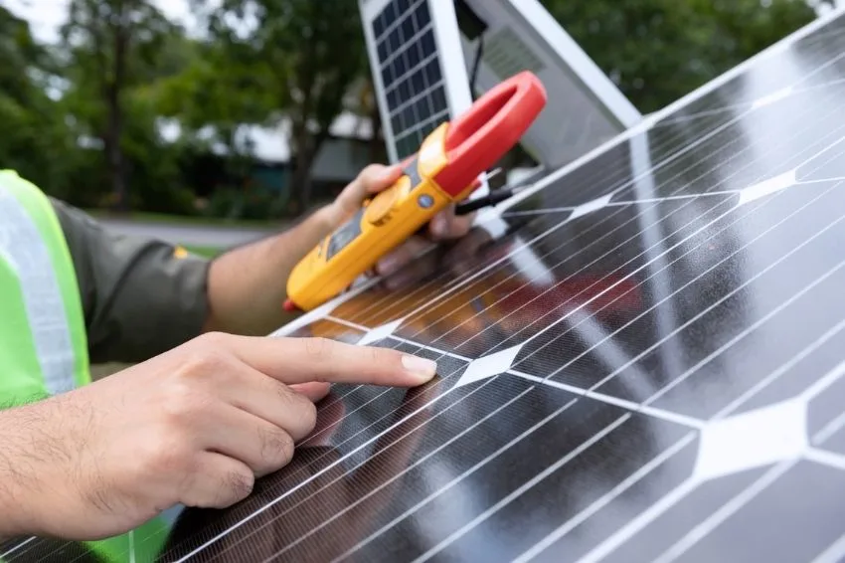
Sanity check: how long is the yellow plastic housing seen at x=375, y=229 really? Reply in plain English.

The estimated length of the yellow plastic housing seen at x=375, y=229 is 145 mm.

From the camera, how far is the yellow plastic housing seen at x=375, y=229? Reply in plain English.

The distance from the camera to the yellow plastic housing seen at x=375, y=229 is 812 mm.

